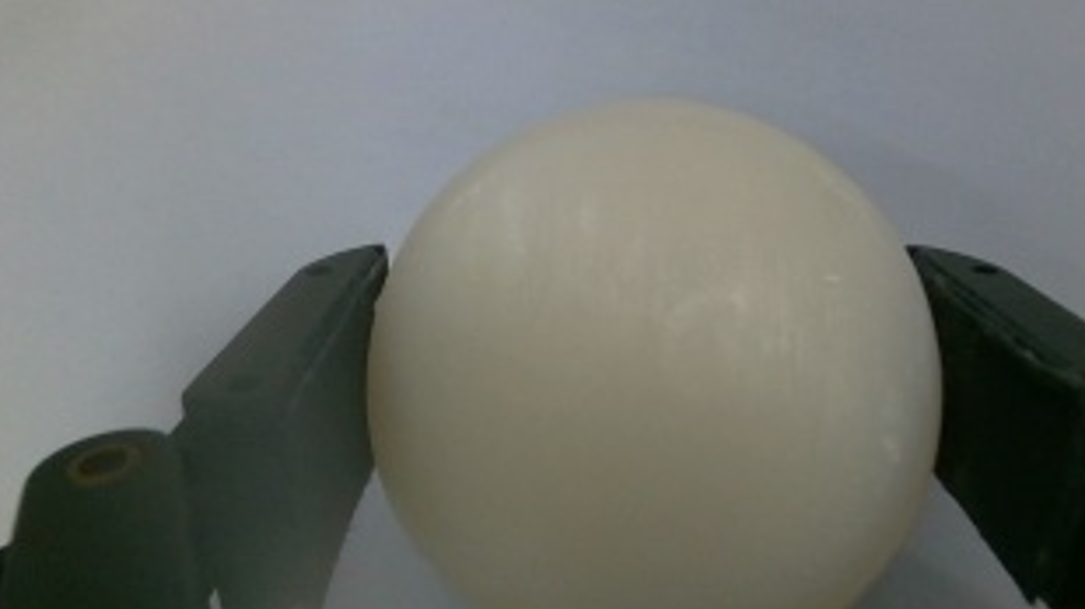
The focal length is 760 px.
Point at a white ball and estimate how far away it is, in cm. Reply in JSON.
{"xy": [656, 351], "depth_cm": 6.9}
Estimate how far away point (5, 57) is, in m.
0.16
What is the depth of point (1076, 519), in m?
0.07
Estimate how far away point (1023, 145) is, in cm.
12.6
